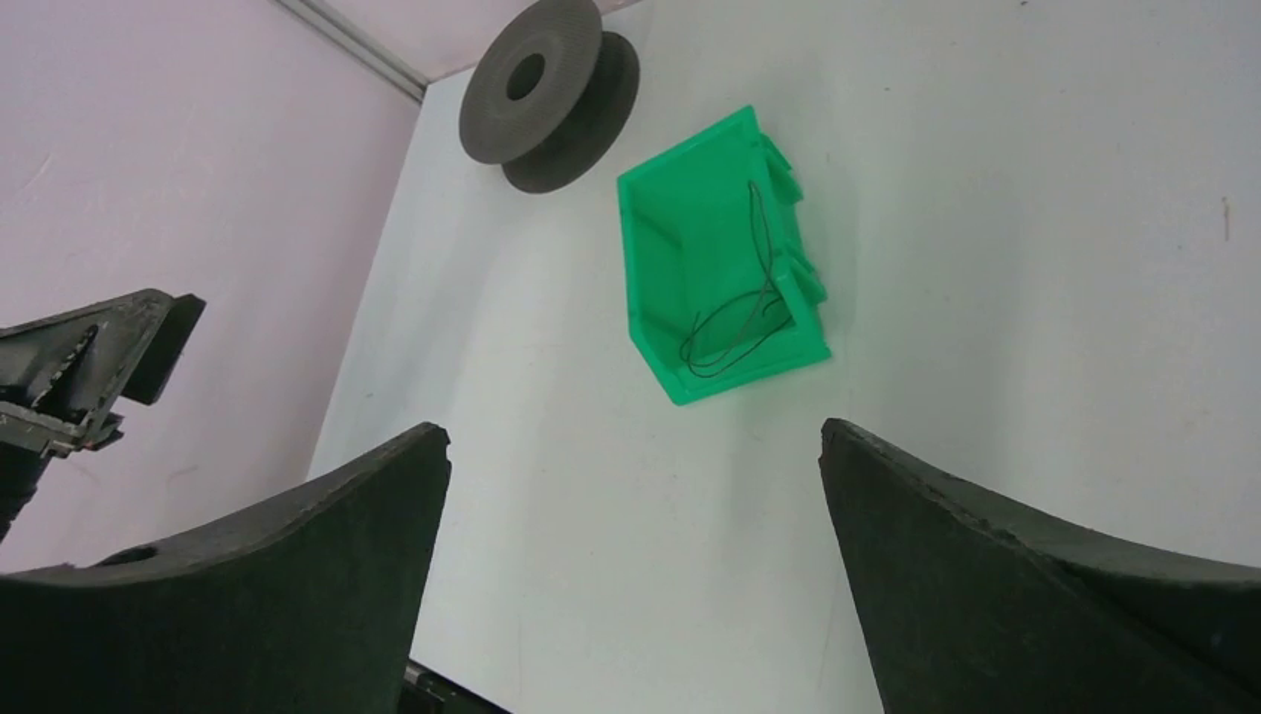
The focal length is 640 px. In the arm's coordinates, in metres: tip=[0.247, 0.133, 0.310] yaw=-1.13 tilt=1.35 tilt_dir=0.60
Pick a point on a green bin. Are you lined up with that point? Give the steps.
Green bin: pixel (724, 289)
Going straight down, the gripper lands at: (939, 555)
Offset right in the picture: about -0.118 m
Offset up in the picture: about 0.211 m
Picture right, in the arm's axes = (cos(yaw), sin(yaw)) = (cos(-1.13), sin(-1.13)) = (0.427, -0.904)
Picture up, in the arm's axes = (-sin(yaw), cos(yaw)) = (0.904, 0.427)
Move = offset right * picture right + offset up * picture up = -0.118 * (0.427, -0.904) + 0.211 * (0.904, 0.427) = (0.140, 0.197) m
Target = tip + move = (0.247, 0.133) + (0.140, 0.197) = (0.387, 0.330) m
Length of the move = sqrt(0.140^2 + 0.197^2) = 0.242 m
Lined up (within 0.02 m)? 0.242 >= 0.02, so no
